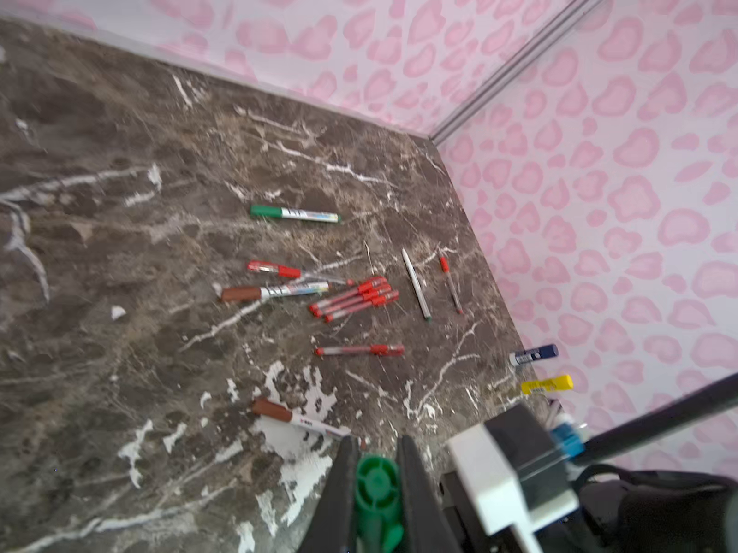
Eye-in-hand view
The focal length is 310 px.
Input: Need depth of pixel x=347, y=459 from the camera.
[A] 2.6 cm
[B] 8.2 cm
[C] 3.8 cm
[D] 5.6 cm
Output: B
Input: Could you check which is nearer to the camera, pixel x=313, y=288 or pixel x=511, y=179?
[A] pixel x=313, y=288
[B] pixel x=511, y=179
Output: A
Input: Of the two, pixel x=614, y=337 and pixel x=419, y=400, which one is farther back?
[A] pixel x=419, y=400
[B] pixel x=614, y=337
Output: B
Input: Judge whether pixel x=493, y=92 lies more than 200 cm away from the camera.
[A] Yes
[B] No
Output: B
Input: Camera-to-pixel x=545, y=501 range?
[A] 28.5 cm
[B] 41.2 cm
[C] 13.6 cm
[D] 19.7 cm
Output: C
